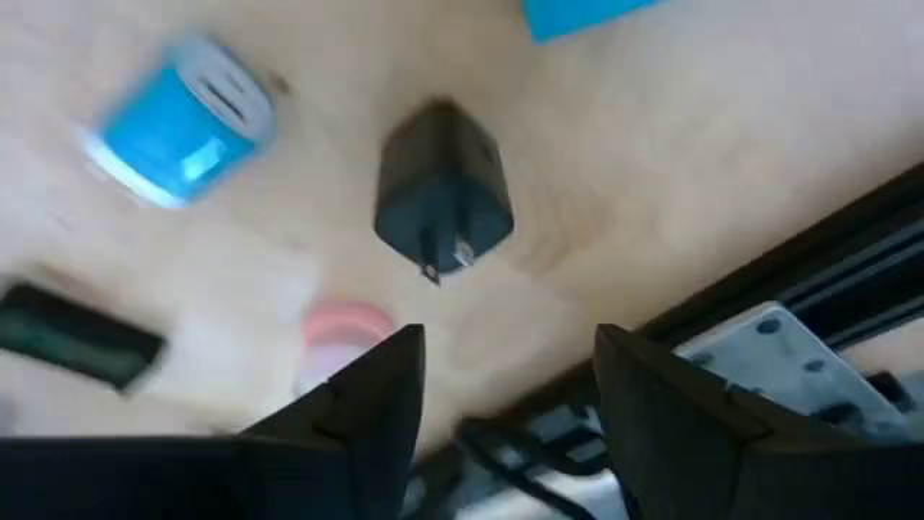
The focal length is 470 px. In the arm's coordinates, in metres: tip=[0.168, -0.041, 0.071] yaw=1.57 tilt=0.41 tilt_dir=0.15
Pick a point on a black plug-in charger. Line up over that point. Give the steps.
Black plug-in charger: pixel (441, 188)
Spot straight below the gripper: (495, 242)
Gap right in the image ≈ -0.016 m
Gap up in the image ≈ 0.021 m
Image right, in the arm's axes = (cos(yaw), sin(yaw)) = (cos(1.57), sin(1.57)) = (0.001, 1.000)
Image up, in the arm's axes = (-sin(yaw), cos(yaw)) = (-1.000, 0.001)
Move = gap right × image right + gap up × image up = -0.016 × (0.001, 1.000) + 0.021 × (-1.000, 0.001) = (-0.021, -0.016) m
Goal = tip + move = (0.168, -0.041) + (-0.021, -0.016) = (0.147, -0.057) m
Distance to move = √((-0.021)² + (-0.016)²) = 0.026 m
Lined up before moving (within 0.02 m)? 0.026 ≥ 0.02, so no
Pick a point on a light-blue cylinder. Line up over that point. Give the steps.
Light-blue cylinder: pixel (181, 123)
Spot straight below the gripper: (495, 242)
Gap right in the image ≈ -0.079 m
Gap up in the image ≈ 0.035 m
Image right, in the arm's axes = (cos(yaw), sin(yaw)) = (cos(1.57), sin(1.57)) = (0.001, 1.000)
Image up, in the arm's axes = (-sin(yaw), cos(yaw)) = (-1.000, 0.001)
Move = gap right × image right + gap up × image up = -0.079 × (0.001, 1.000) + 0.035 × (-1.000, 0.001) = (-0.035, -0.079) m
Goal = tip + move = (0.168, -0.041) + (-0.035, -0.079) = (0.133, -0.120) m
Distance to move = √((-0.035)² + (-0.079)²) = 0.086 m
Lined up before moving (within 0.02 m)? 0.086 ≥ 0.02, so no
